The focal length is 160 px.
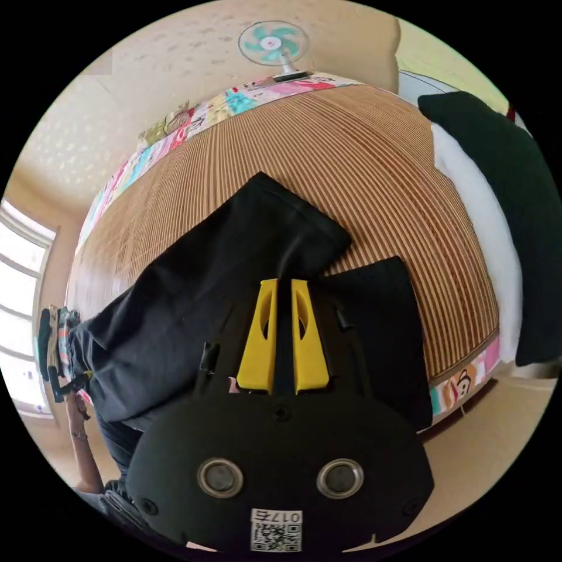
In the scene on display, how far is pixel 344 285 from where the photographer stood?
0.142 meters

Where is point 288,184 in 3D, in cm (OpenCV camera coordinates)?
(0.9, -13.8, 19.8)

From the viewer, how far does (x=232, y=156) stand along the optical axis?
25.8cm

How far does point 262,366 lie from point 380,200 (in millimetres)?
202

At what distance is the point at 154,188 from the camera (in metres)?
0.323

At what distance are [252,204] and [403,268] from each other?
18.1 centimetres

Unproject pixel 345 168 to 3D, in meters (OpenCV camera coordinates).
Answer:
(0.086, -0.160, 0.178)

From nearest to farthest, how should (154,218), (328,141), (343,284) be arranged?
(343,284) < (328,141) < (154,218)

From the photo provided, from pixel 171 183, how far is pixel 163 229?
0.154 meters

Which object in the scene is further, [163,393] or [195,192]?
[195,192]

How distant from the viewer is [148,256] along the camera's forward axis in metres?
0.248

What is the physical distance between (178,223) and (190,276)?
13.4 centimetres

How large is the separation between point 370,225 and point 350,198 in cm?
4.2

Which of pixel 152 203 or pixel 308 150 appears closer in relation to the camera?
pixel 308 150

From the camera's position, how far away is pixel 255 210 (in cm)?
18.3

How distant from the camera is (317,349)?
0.072 metres

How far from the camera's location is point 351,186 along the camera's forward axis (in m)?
0.169

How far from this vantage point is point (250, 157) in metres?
0.243

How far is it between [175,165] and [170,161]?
84 mm

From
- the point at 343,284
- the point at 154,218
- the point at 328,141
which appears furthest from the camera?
the point at 154,218

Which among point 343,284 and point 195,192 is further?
point 195,192

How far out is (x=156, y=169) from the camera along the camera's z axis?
0.370 m

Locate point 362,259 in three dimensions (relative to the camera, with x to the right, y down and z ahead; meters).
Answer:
(0.077, -0.026, 0.145)
